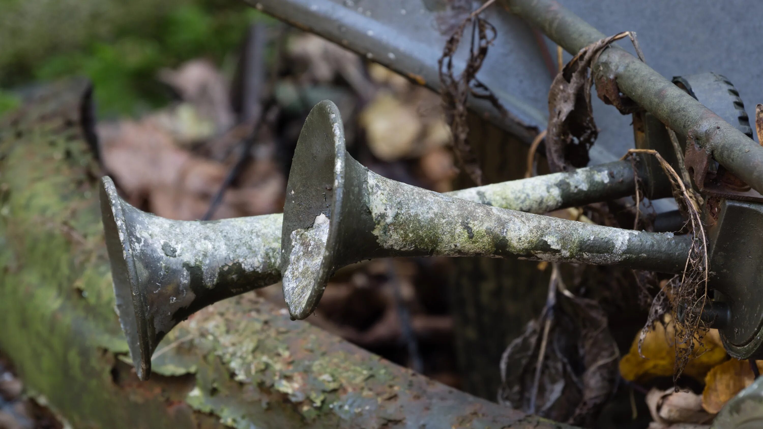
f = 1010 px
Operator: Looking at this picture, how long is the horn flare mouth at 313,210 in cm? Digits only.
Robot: 8.8
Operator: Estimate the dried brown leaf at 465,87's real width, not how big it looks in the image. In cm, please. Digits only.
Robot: 2.8
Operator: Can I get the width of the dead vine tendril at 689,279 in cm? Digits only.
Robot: 2.0
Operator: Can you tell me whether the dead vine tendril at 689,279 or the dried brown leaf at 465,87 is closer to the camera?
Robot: dead vine tendril
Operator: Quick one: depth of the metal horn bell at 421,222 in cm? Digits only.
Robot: 39.2
